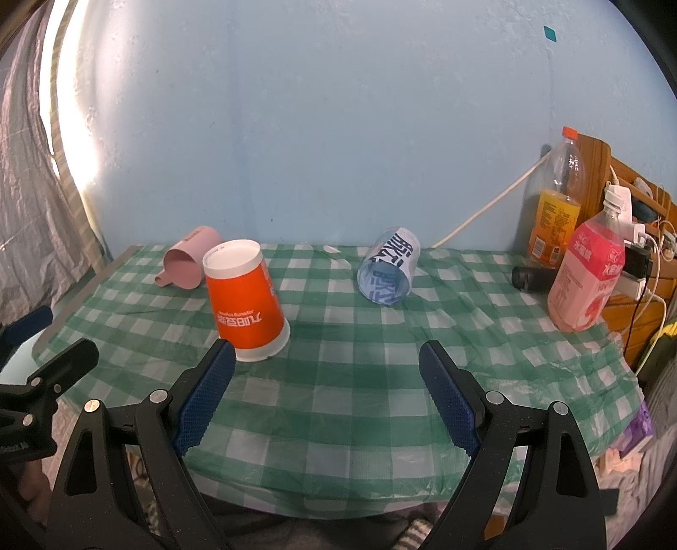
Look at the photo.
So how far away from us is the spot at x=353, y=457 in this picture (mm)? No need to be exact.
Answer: 175 mm, roughly.
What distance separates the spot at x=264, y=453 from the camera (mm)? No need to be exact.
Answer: About 178 mm.
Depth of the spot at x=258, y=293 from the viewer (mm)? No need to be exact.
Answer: I'd estimate 242 mm.
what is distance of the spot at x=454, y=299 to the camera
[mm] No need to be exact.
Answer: About 333 mm.
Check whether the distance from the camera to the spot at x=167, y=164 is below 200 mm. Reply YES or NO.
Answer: NO
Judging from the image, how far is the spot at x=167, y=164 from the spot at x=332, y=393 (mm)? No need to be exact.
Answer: I'd say 508 mm.
